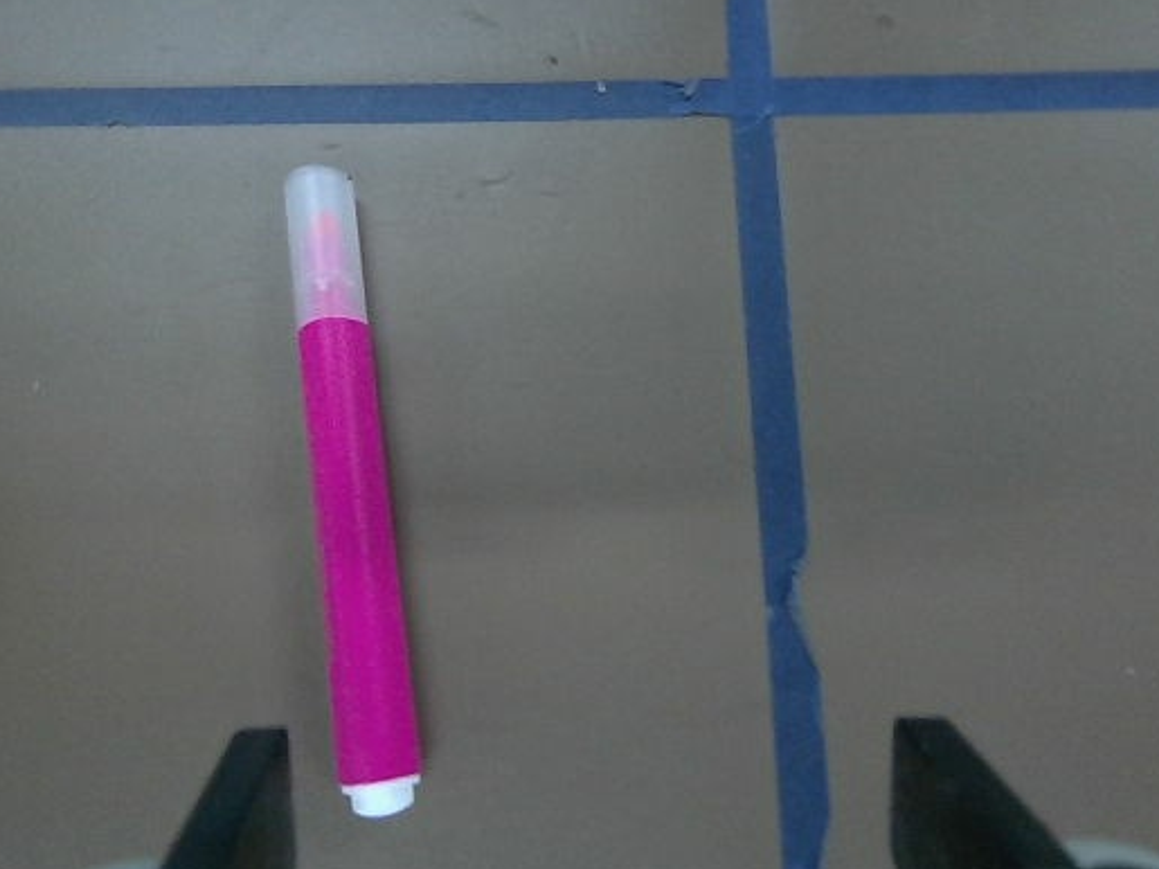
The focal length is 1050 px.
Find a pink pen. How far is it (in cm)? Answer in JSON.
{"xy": [372, 687], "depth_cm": 20.2}
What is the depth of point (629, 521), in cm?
21.9
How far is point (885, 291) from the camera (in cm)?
23.0
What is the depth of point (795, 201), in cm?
23.7
